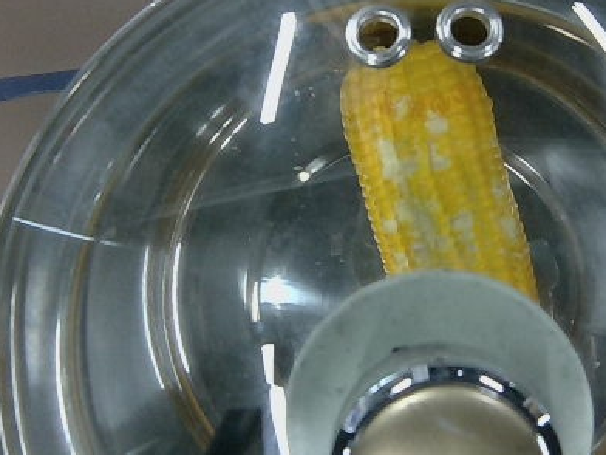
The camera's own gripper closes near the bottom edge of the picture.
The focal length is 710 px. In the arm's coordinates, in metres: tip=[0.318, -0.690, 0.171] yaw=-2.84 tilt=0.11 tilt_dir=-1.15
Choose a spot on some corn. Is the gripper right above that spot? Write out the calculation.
Corn: pixel (415, 115)
Spot straight below the gripper: (447, 434)
Error right in the picture ~ -0.005 m
Error up in the picture ~ 0.077 m
Picture right, in the arm's axes = (cos(yaw), sin(yaw)) = (cos(-2.84), sin(-2.84)) = (-0.955, -0.297)
Picture up, in the arm's axes = (-sin(yaw), cos(yaw)) = (0.297, -0.955)
Move = error right * picture right + error up * picture up = -0.005 * (-0.955, -0.297) + 0.077 * (0.297, -0.955) = (0.028, -0.072) m
Target = tip + move = (0.318, -0.690) + (0.028, -0.072) = (0.346, -0.762) m
Distance to move = sqrt(0.028**2 + (-0.072)**2) = 0.077 m
Lined up (within 0.02 m)? 0.077 >= 0.02, so no
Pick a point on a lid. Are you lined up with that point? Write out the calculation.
Lid: pixel (184, 225)
Spot straight below the gripper: (447, 434)
Error right in the picture ~ -0.085 m
Error up in the picture ~ 0.042 m
Picture right, in the arm's axes = (cos(yaw), sin(yaw)) = (cos(-2.84), sin(-2.84)) = (-0.955, -0.297)
Picture up, in the arm's axes = (-sin(yaw), cos(yaw)) = (0.297, -0.955)
Move = error right * picture right + error up * picture up = -0.085 * (-0.955, -0.297) + 0.042 * (0.297, -0.955) = (0.094, -0.015) m
Target = tip + move = (0.318, -0.690) + (0.094, -0.015) = (0.412, -0.705) m
Distance to move = sqrt(0.094**2 + (-0.015)**2) = 0.095 m
Lined up (within 0.02 m)? 0.095 >= 0.02, so no
